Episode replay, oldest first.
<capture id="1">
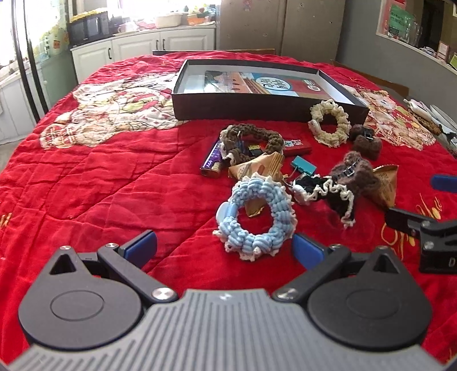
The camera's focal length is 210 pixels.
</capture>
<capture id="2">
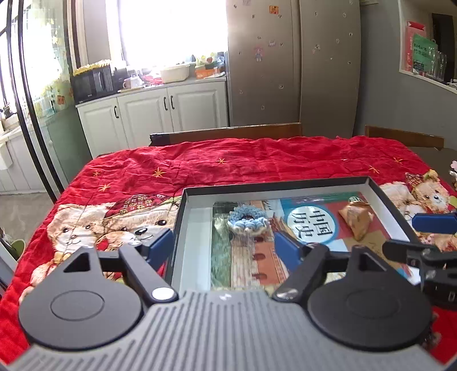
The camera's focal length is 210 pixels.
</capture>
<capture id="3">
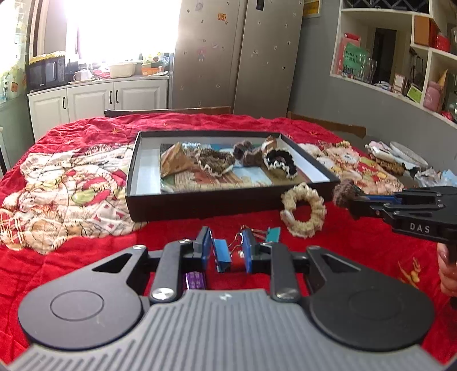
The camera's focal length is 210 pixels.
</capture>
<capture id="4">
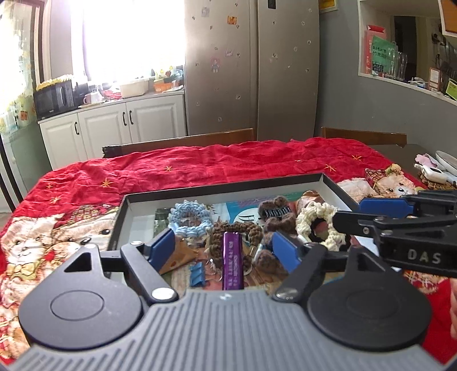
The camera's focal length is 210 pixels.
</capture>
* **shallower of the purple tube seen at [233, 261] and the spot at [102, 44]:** purple tube seen at [233, 261]
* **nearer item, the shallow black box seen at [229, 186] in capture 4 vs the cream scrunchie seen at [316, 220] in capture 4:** cream scrunchie
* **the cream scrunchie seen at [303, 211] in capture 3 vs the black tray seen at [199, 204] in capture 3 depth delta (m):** 0.05
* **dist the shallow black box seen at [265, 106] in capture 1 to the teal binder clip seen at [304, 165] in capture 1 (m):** 0.11
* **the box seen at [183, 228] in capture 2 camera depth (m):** 0.28
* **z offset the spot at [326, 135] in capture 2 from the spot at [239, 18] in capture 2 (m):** 0.40
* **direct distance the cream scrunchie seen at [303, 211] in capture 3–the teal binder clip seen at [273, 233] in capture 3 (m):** 0.08
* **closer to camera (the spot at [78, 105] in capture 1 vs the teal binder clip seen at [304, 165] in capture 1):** teal binder clip seen at [304, 165] in capture 1
